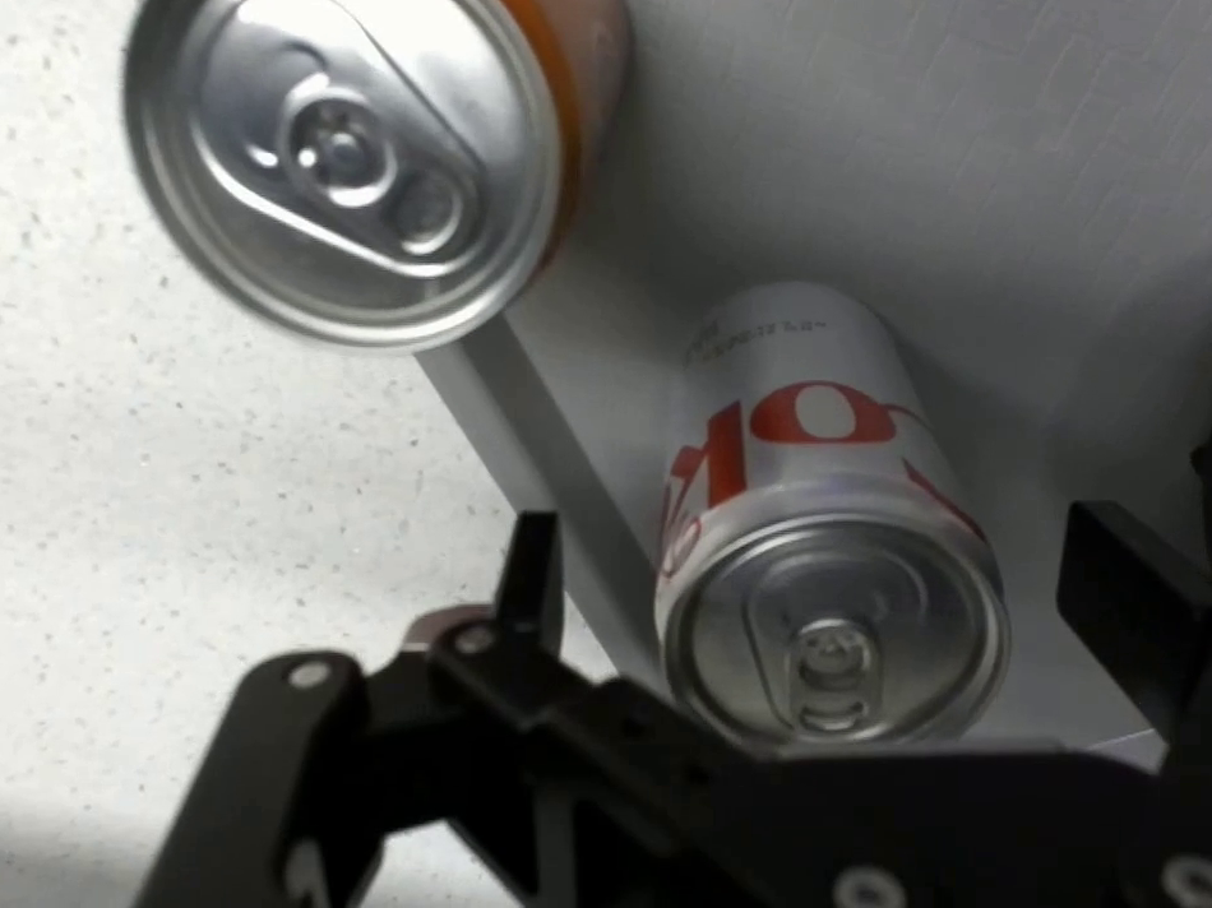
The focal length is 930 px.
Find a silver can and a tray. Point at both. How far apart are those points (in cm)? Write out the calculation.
Silver can: pixel (365, 125), depth ≈ 11.3 cm
Tray: pixel (1022, 160), depth ≈ 21.0 cm
Difference in the image plane ≈ 12.2 cm
Depth difference = 21.0 - 11.3 = 9.7 cm
Distance = √(difference in the image plane² + depth difference²) = √(12.2² + 9.7²) = 15.6 cm
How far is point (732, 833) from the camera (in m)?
0.075
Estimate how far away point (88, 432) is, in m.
0.262
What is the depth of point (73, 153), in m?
0.224
